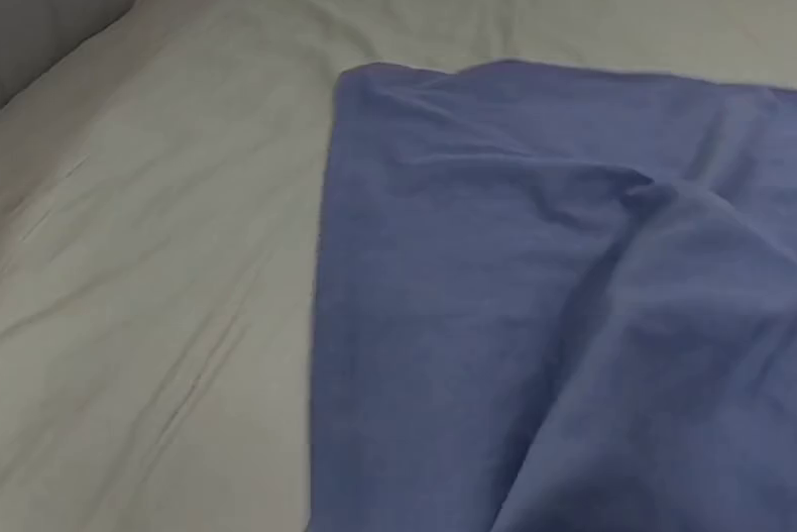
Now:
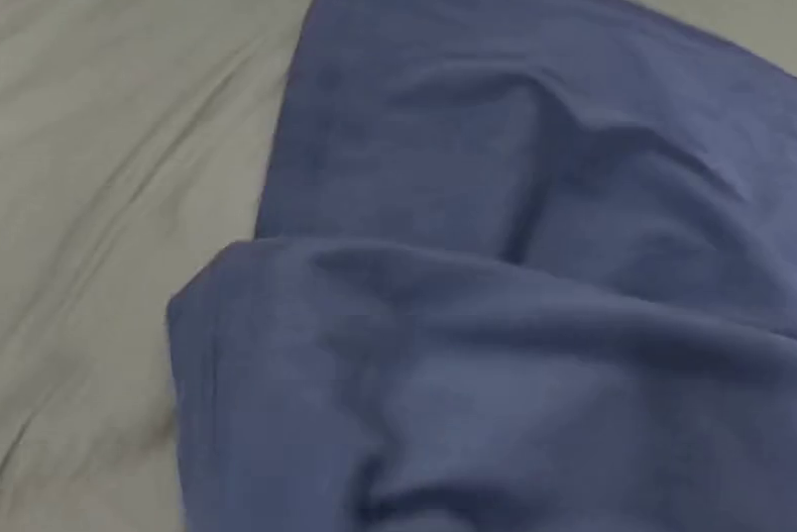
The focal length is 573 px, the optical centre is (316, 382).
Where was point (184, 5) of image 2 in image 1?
[218, 199]
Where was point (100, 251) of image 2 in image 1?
[165, 435]
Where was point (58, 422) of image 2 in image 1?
out of view
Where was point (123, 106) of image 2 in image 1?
[175, 302]
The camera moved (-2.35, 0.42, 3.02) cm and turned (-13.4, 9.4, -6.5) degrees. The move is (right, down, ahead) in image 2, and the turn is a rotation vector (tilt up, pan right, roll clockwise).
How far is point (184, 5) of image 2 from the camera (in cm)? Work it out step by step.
Match in image 1: (218, 199)
Lens distortion: too large to triangulate
Depth by eye ≈ 24.7 cm
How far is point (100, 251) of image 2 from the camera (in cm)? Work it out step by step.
Match in image 1: (165, 435)
Lens distortion: too large to triangulate
Depth by eye ≈ 17.3 cm
